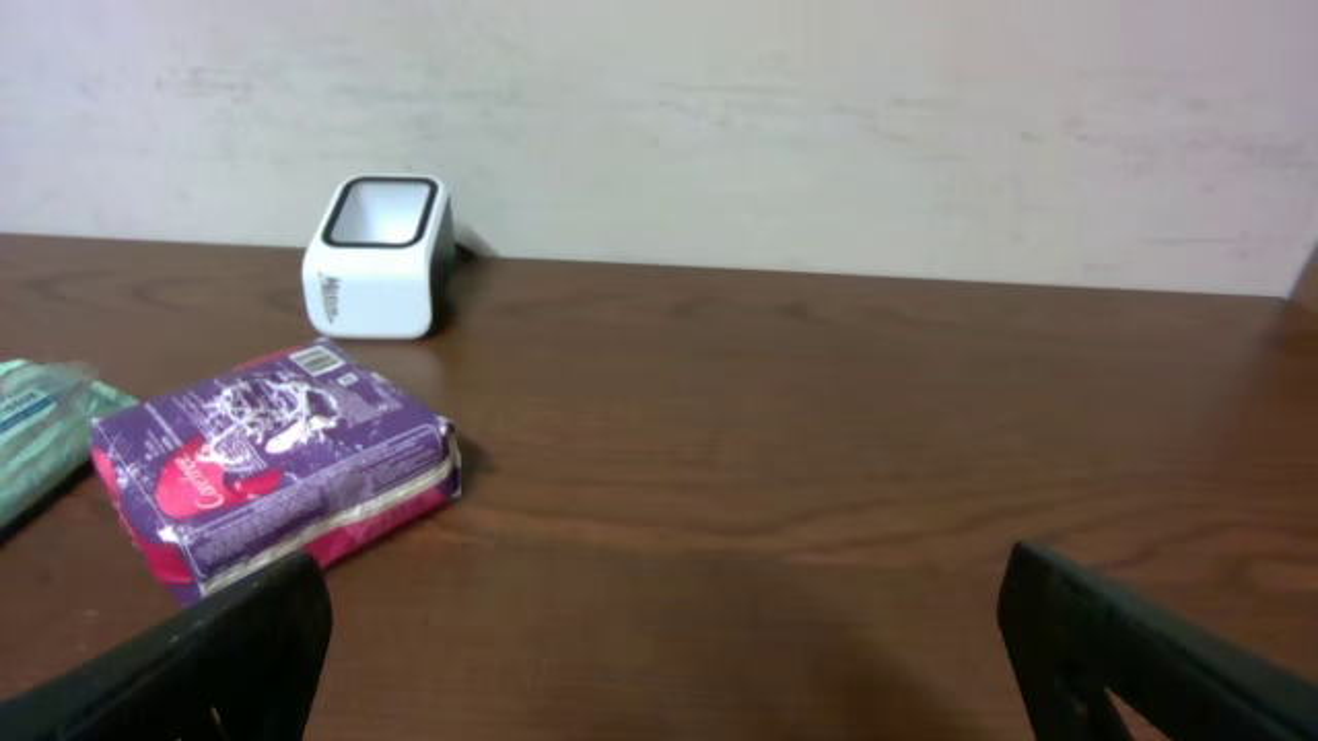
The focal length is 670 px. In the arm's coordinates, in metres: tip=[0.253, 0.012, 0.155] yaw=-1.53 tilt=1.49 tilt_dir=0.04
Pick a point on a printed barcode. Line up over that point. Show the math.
Printed barcode: at (318, 361)
Where the gripper would land: below the image
Error right in the image ≈ -0.175 m
Error up in the image ≈ 0.240 m
Image right, in the arm's axes = (cos(yaw), sin(yaw)) = (cos(-1.53), sin(-1.53)) = (0.041, -0.999)
Image up, in the arm's axes = (-sin(yaw), cos(yaw)) = (0.999, 0.041)
Move = error right · image right + error up · image up = -0.175 · (0.041, -0.999) + 0.240 · (0.999, 0.041) = (0.233, 0.185) m
Target = tip + move = (0.253, 0.012) + (0.233, 0.185) = (0.486, 0.197) m
Length of the move = √(0.233² + 0.185²) = 0.298 m
Lined up to begin with (within 0.02 m)? 0.298 ≥ 0.02, so no
